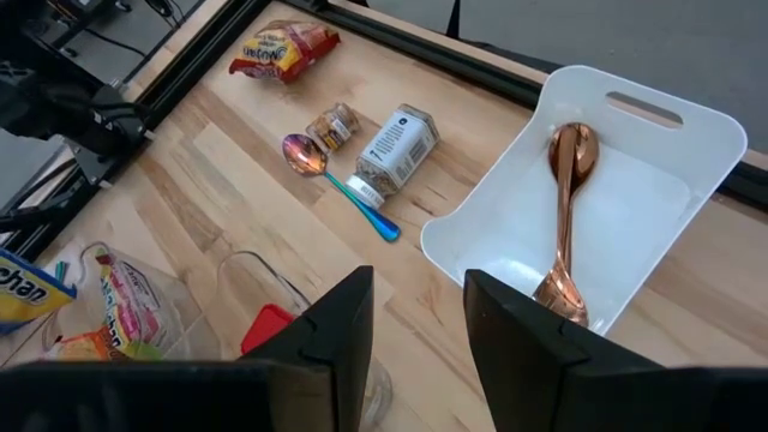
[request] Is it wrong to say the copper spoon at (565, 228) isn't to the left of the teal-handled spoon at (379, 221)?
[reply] No
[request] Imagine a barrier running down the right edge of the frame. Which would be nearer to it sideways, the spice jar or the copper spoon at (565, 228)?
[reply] The copper spoon
